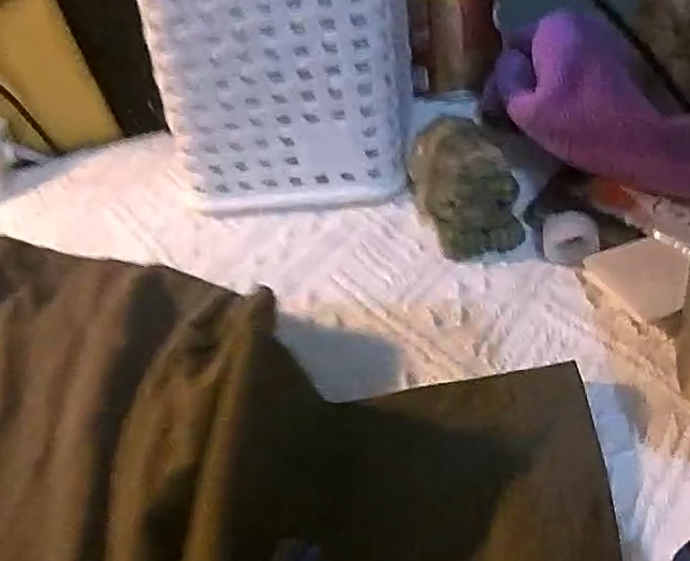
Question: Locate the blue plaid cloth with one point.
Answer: There isn't a blue plaid cloth in this view.

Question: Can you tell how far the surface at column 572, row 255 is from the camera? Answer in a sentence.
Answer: I'd estimate 0.217 m.

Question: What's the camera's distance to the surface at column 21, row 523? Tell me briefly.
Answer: Estimated at 0.161 m.

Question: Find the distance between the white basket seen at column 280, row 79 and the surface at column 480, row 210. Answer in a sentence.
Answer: That's roughly 0.090 m.

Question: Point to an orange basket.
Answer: No orange basket in view, so I can't say.

